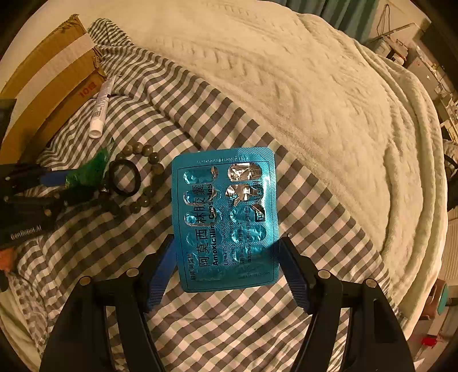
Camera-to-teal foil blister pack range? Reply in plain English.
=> Along the camera's viewing axis, the teal foil blister pack is 10 centimetres out.
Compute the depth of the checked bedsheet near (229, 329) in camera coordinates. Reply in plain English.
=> Seen from the camera, the checked bedsheet lies at a depth of 13 centimetres.
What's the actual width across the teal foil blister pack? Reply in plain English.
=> The real width of the teal foil blister pack is roughly 6 centimetres.
